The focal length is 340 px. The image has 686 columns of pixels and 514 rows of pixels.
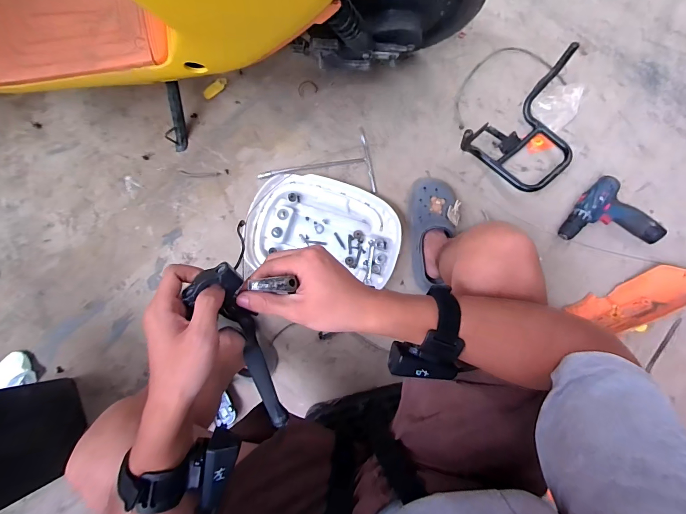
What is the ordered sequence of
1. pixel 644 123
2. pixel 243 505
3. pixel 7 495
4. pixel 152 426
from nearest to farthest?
pixel 152 426 < pixel 243 505 < pixel 7 495 < pixel 644 123

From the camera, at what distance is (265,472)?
41.3 cm

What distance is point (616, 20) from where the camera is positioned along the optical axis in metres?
0.919

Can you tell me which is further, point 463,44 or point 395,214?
point 463,44

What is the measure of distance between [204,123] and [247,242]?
338mm

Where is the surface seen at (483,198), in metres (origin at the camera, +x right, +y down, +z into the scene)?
(0.345, -0.145, 0.846)

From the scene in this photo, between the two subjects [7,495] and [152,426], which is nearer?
[152,426]

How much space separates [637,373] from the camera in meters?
0.277

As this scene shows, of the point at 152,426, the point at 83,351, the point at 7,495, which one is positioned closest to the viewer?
the point at 152,426

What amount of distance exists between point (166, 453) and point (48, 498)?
71.0cm

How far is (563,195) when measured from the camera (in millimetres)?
852

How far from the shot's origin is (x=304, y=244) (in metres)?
0.828

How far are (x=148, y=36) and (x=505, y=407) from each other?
831 mm

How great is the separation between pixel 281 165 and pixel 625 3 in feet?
3.340

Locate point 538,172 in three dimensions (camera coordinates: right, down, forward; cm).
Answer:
(48.4, -20.9, 85.1)

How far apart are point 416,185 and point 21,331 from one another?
3.123 ft

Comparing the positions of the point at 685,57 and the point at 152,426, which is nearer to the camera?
the point at 152,426

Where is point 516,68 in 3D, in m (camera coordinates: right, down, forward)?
(0.455, -0.493, 0.901)

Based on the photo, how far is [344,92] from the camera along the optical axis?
0.885 metres

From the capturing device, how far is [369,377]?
799 mm

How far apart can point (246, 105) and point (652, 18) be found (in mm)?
1106

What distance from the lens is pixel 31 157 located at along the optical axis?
803 mm

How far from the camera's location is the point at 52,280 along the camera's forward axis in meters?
0.771
